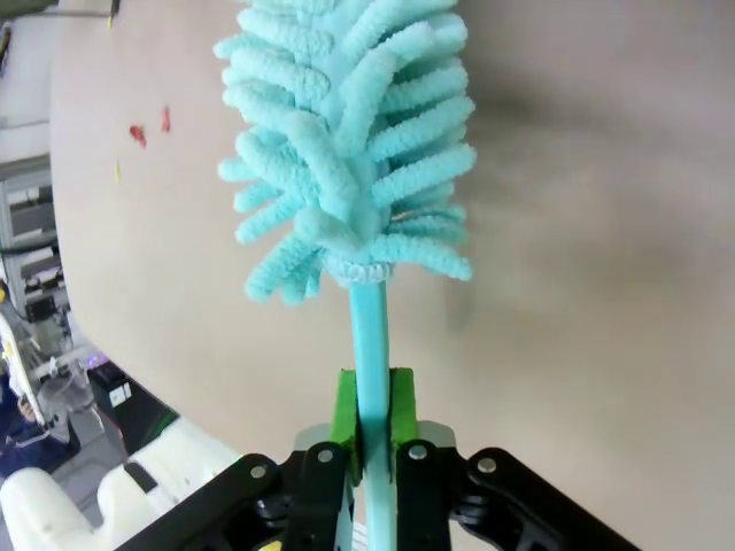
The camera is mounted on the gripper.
Measured from the camera, is the surface at column 149, row 49 farther than the surface at column 41, row 54? True or false?
Answer: False.
What's the distance from my viewpoint to the surface at column 346, row 161?
Answer: 8.7cm.
distance camera the surface at column 625, row 489
Answer: 20.0cm.
